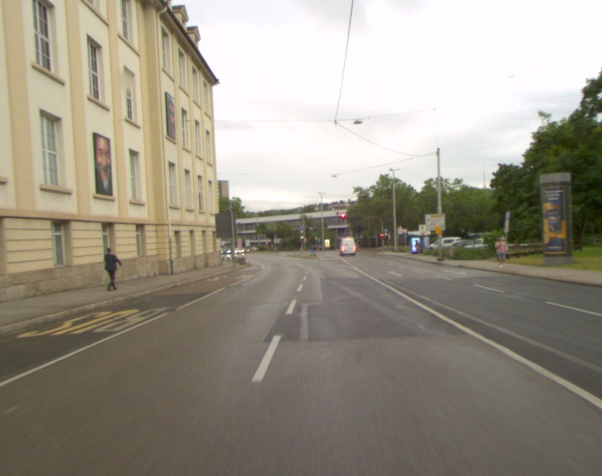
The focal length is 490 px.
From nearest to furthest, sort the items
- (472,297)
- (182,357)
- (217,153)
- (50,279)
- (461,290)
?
(182,357), (472,297), (461,290), (50,279), (217,153)

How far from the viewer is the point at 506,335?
814cm

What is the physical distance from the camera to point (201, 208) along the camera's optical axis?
42309 millimetres

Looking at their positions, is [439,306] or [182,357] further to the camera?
[439,306]

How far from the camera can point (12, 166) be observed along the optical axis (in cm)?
1798

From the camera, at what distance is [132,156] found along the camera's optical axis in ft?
99.1

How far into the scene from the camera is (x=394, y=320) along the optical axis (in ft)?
33.5

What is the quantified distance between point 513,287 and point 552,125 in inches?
960

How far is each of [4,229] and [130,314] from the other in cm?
638

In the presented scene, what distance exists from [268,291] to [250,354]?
441 inches

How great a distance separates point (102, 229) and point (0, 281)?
26.8 feet

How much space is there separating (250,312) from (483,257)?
2823 centimetres

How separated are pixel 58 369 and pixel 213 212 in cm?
3940

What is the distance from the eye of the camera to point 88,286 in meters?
22.6

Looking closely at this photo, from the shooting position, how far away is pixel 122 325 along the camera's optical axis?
12097 mm

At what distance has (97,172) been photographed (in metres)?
24.5

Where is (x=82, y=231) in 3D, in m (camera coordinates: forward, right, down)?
(22.44, -9.71, -0.26)

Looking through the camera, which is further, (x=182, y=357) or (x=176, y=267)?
(x=176, y=267)

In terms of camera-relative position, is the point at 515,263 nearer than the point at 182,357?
No

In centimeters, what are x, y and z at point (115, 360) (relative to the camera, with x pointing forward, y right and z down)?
(804, -298, 199)

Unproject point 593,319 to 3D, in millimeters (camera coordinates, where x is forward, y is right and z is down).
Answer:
(9642, 5976, 1664)

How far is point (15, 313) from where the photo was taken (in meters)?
14.5

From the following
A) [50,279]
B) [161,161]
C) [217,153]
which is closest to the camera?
[50,279]
